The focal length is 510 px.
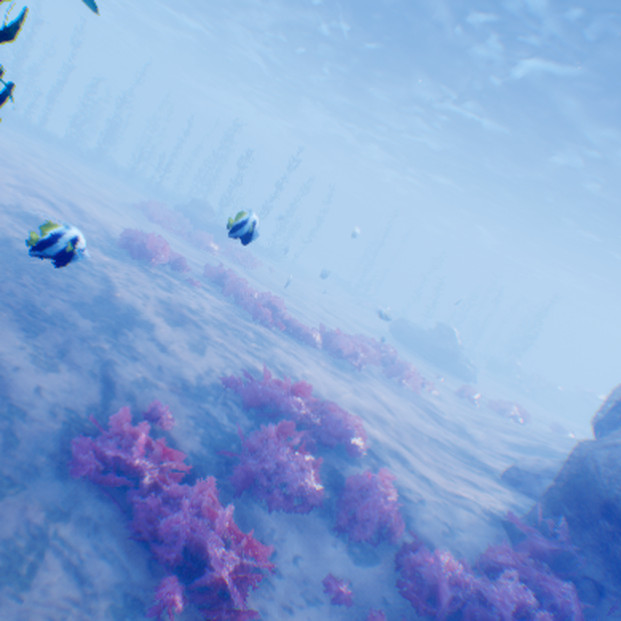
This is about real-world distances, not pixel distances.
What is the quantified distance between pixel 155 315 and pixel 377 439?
5048 mm

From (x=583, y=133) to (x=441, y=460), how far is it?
19.6 m

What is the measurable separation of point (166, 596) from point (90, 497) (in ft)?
4.68

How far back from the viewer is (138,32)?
159 ft

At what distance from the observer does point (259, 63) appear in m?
38.2

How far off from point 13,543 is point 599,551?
747 cm

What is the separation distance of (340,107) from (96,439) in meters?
37.7

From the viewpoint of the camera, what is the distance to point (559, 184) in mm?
32459

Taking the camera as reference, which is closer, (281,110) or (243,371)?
(243,371)

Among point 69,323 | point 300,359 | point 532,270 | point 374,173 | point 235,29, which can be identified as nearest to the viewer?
point 69,323

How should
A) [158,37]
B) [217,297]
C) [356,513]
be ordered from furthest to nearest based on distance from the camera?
[158,37]
[217,297]
[356,513]

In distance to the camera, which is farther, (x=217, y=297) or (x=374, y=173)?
(x=374, y=173)

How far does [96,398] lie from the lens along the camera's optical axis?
715 centimetres

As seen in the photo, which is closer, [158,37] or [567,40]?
[567,40]

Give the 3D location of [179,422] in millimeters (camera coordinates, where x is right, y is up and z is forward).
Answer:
(-2062, -1720, 7836)

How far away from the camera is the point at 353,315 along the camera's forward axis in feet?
101

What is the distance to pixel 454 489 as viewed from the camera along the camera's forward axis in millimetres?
9750

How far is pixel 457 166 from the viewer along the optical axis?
39581 mm

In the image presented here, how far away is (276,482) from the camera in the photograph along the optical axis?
7.92 m

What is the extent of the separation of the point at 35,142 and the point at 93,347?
2618cm

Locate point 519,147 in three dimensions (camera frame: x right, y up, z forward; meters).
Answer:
(11.49, 9.19, 29.66)

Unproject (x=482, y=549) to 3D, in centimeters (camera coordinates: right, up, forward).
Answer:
(249, -353, 816)

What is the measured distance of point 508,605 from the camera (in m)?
6.80
